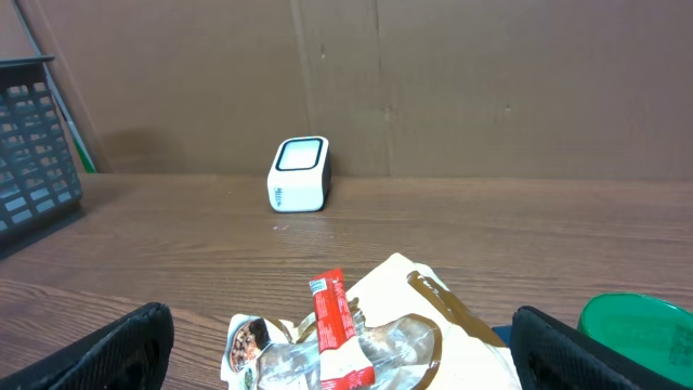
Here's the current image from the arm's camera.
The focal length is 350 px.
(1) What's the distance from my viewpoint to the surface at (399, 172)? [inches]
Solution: 25.2 inches
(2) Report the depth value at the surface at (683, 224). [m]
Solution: 0.406 metres
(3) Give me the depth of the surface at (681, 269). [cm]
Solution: 34.6 centimetres
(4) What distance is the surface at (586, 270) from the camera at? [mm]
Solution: 361 millimetres
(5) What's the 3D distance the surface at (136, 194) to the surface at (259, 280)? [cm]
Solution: 47.5 centimetres
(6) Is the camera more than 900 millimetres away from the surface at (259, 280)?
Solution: No
